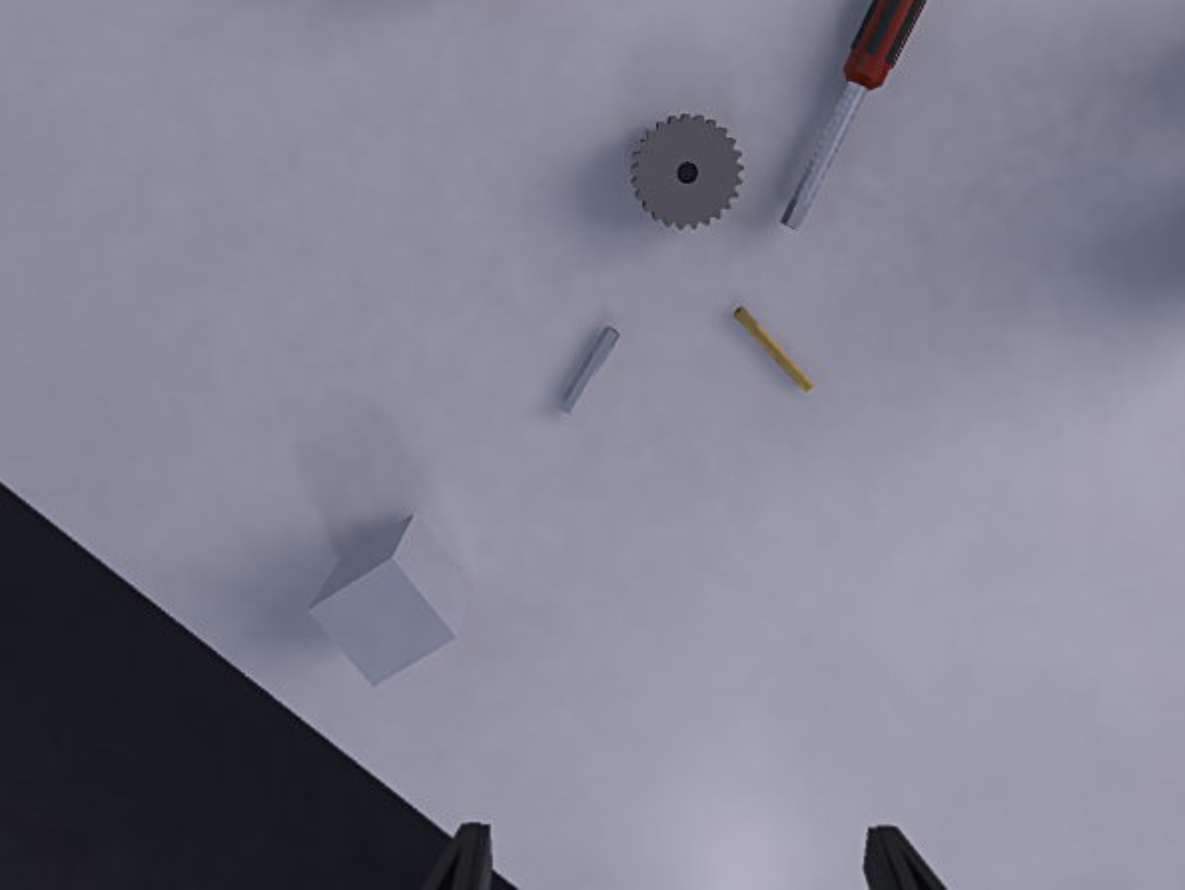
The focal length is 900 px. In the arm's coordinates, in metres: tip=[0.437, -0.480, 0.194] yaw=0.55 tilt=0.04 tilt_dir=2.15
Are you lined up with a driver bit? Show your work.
Driver bit: at (589, 370)
Going straight down, the gripper lands at: (642, 405)
Gap right in the picture ~ -0.021 m
Gap up in the picture ~ 0.017 m
Picture right, in the arm's axes = (cos(yaw), sin(yaw)) = (cos(0.55), sin(0.55)) = (0.853, 0.523)
Picture up, in the arm's axes = (-sin(yaw), cos(yaw)) = (-0.523, 0.853)
Move = gap right * picture right + gap up * picture up = -0.021 * (0.853, 0.523) + 0.017 * (-0.523, 0.853) = (-0.027, 0.004) m
Goal = tip + move = (0.437, -0.480) + (-0.027, 0.004) = (0.410, -0.476) m
Length of the move = sqrt((-0.027)**2 + 0.004**2) = 0.027 m
Lined up (within 0.02 m)? 0.027 >= 0.02, so no
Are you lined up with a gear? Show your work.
Gear: at (705, 182)
Going straight down, the gripper lands at: (642, 405)
Gap right in the picture ~ 0.022 m
Gap up in the picture ~ 0.091 m
Picture right, in the arm's axes = (cos(yaw), sin(yaw)) = (cos(0.55), sin(0.55)) = (0.853, 0.523)
Picture up, in the arm's axes = (-sin(yaw), cos(yaw)) = (-0.523, 0.853)
Move = gap right * picture right + gap up * picture up = 0.022 * (0.853, 0.523) + 0.091 * (-0.523, 0.853) = (-0.029, 0.089) m
Goal = tip + move = (0.437, -0.480) + (-0.029, 0.089) = (0.408, -0.391) m
Length of the move = sqrt((-0.029)**2 + 0.089**2) = 0.094 m
Lined up (within 0.02 m)? 0.094 >= 0.02, so no
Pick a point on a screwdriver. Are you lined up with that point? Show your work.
Screwdriver: at (874, 50)
Going straight down, the gripper lands at: (642, 405)
Gap right in the picture ~ 0.080 m
Gap up in the picture ~ 0.135 m
Picture right, in the arm's axes = (cos(yaw), sin(yaw)) = (cos(0.55), sin(0.55)) = (0.853, 0.523)
Picture up, in the arm's axes = (-sin(yaw), cos(yaw)) = (-0.523, 0.853)
Move = gap right * picture right + gap up * picture up = 0.080 * (0.853, 0.523) + 0.135 * (-0.523, 0.853) = (-0.002, 0.157) m
Goal = tip + move = (0.437, -0.480) + (-0.002, 0.157) = (0.435, -0.323) m
Length of the move = sqrt((-0.002)**2 + 0.157**2) = 0.157 m
Lined up (within 0.02 m)? 0.157 >= 0.02, so no
